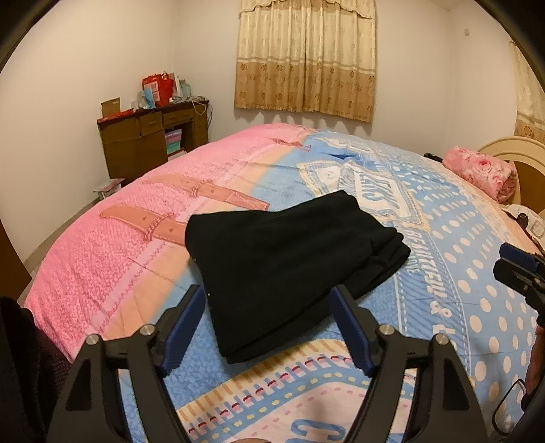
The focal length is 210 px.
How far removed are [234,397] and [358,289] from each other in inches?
6.41

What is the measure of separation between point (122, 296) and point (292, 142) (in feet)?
2.53

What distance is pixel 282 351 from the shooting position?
0.554 feet

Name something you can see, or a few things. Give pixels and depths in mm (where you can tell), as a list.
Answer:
- wide bed [102, 259]: 217 mm
- pink floral pillow [484, 172]

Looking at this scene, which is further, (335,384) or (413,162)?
(413,162)

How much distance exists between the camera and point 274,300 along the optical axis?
17.2 centimetres

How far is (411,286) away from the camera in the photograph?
0.728ft

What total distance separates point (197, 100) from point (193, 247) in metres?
2.31

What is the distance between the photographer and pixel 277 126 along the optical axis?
45.65 inches

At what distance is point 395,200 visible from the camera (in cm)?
42.7

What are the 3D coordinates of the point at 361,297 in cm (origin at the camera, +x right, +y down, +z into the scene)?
(10.9, 7.4, 21.3)

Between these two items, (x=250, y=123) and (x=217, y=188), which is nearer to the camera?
(x=217, y=188)

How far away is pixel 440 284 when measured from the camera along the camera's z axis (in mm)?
220

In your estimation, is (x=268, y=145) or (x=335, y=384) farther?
(x=268, y=145)

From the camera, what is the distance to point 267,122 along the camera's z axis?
6.847 ft

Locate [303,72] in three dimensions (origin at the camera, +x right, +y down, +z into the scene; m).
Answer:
(0.371, -1.604, 1.605)

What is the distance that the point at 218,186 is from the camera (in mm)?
372

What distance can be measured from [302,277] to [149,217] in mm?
242
